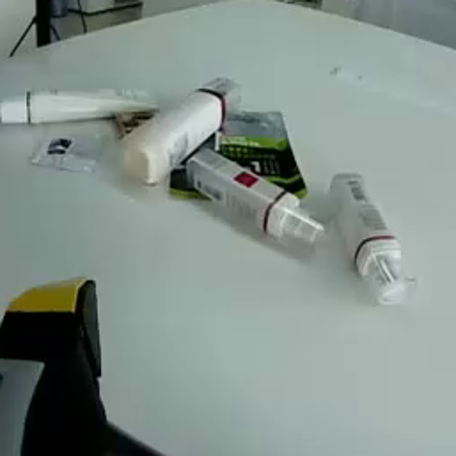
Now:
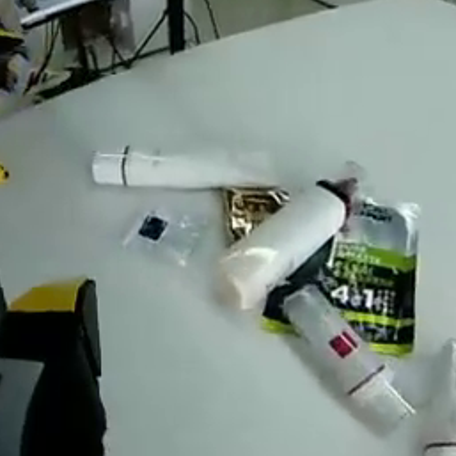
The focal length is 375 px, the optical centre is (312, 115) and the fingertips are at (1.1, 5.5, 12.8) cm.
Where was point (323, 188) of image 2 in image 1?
[203, 92]
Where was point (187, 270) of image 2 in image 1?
[95, 171]
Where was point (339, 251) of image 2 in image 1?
[223, 141]
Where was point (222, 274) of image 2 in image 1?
[130, 148]
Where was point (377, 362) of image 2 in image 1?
[279, 187]
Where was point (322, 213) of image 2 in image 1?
[205, 106]
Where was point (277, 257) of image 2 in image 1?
[176, 130]
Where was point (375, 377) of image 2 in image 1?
[281, 199]
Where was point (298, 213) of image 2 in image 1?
[186, 106]
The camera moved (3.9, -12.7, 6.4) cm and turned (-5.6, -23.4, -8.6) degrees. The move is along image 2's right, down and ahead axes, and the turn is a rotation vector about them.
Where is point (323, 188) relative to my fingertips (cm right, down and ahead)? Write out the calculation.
Same point in image 1: (203, 92)
Lens distortion: small
Corrected for the turn = (203, 92) rotated by (5.6, 23.4, 8.6) degrees = (366, 51)
Shift in y = 51 - 188 = -137 px
Pixels from centre = 51 - 115 = -64 px
Depth = (focal length * move down - pixels from centre * move ahead) / shift = (375 * (-12.7) - (-64) * 6.4) / (-137) = (-4762.5 - (-409.6)) / (-137) = -4352.9 / (-137) = 31.8 cm
Right of the camera = (x - centre x) * depth / focal length = (323 - 312) * 31.8 / 375 = 0.9 cm
Down from the camera = (y - centre y) * depth / focal length = (188 - 115) * 31.8 / 375 = 6.2 cm
From the fingertips = (right, down, depth) - fingertips = (0.9, 6.2, 31.8) - (1.1, 5.5, 12.8) = (-0.2, 0.7, 19.0) cm
Would the fingertips close on that exact spot? no
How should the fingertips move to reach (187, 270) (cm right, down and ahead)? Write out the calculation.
Same point in image 1: (95, 171)
Lens distortion: too large to triangulate
Estimated depth ≈ 27.0 cm
Right of the camera ≈ -10.0 cm
Down from the camera ≈ 12.4 cm
From the fingertips = (right, down, depth) - fingertips = (-10.0, 12.4, 27.0) - (1.1, 5.5, 12.8) = (-11.1, 6.9, 14.2) cm
Would the fingertips close on that exact spot? no
